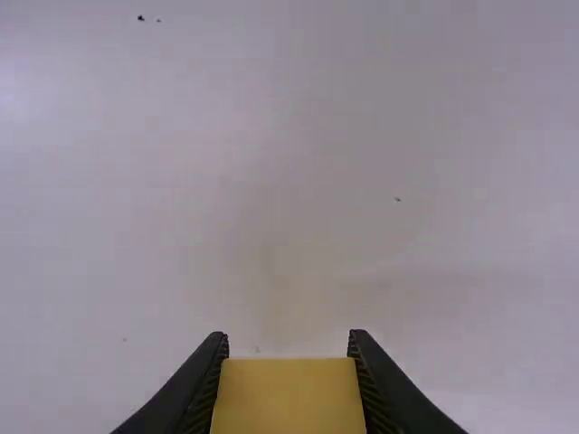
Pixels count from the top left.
Q: Quick one: the yellow block at [288, 398] nearer the lens than the spot at pixel [37, 51]?
A: No
B: Yes
A: B
Q: Pick the farther one: the spot at pixel [21, 80] or the spot at pixel [350, 362].
A: the spot at pixel [21, 80]
B: the spot at pixel [350, 362]
A: A
Q: the camera and the spot at pixel [282, 109] less than 2 in apart?
A: Yes
B: No
A: B
Q: How far off is the spot at pixel [457, 241] from whoever took this picture?
A: 4.5 in
B: 2.2 in
A: A
